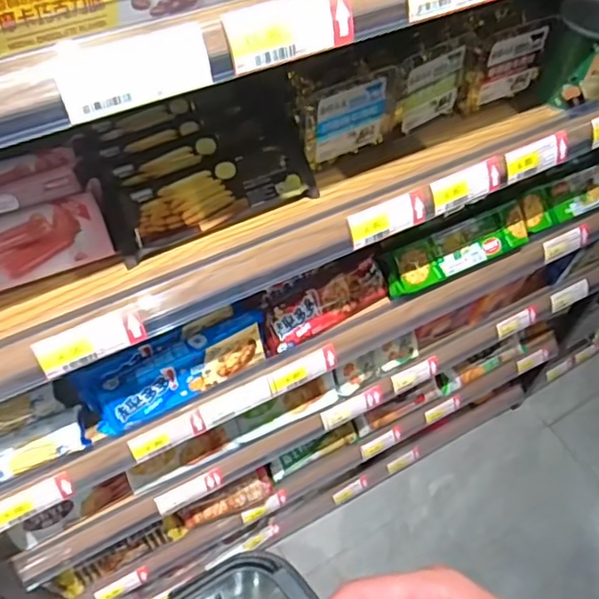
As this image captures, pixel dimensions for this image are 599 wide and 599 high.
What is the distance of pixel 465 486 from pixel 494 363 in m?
0.421

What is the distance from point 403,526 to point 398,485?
0.112 meters

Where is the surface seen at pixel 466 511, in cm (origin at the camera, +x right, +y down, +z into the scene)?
(42.2, 53.7, 158.8)

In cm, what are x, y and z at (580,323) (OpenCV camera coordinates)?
(68.8, 6.0, 153.4)

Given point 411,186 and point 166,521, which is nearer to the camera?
point 411,186

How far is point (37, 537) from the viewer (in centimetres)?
86.1

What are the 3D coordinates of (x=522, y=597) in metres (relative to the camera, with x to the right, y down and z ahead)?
(0.559, 0.748, 1.574)

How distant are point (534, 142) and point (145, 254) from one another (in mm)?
463

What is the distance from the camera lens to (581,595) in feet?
5.119

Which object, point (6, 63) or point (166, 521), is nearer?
point (6, 63)

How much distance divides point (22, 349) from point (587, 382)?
169.6cm

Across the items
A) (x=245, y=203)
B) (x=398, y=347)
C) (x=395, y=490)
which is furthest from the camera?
(x=395, y=490)

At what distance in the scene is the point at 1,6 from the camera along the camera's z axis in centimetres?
33.9

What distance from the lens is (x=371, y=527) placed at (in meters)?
1.490

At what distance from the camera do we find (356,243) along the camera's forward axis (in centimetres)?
65.8

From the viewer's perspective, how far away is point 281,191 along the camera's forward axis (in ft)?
2.056

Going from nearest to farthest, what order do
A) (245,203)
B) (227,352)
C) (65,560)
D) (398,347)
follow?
(245,203) → (227,352) → (65,560) → (398,347)

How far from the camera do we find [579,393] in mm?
1816

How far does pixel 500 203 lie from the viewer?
35.84 inches

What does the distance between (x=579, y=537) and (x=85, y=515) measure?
128.7cm

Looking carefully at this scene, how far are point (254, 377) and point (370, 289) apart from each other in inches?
7.89

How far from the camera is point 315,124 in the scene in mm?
622

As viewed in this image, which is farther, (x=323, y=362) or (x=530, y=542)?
(x=530, y=542)
